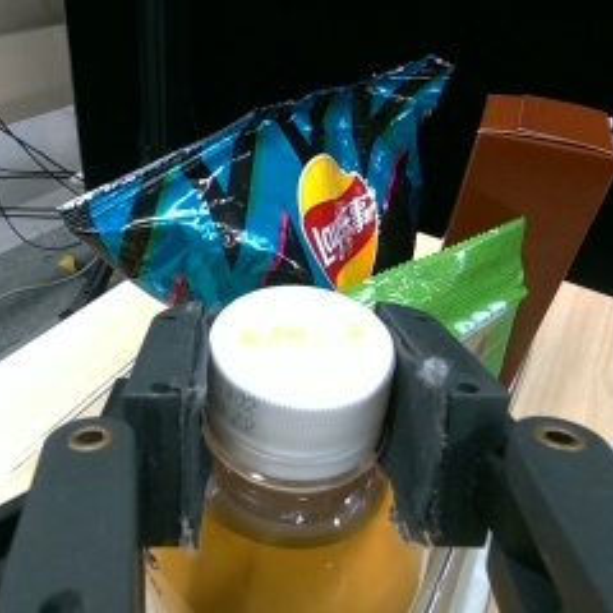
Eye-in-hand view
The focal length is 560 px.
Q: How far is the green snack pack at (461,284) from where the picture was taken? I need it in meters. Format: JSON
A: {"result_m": 0.201}
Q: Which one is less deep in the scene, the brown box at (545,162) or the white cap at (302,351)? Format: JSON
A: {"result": "white cap"}
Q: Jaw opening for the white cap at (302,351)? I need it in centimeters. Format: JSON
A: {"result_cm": 2.7}
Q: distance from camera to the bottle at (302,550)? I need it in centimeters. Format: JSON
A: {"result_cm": 8.7}
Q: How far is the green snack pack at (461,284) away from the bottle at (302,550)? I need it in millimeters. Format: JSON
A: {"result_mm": 141}
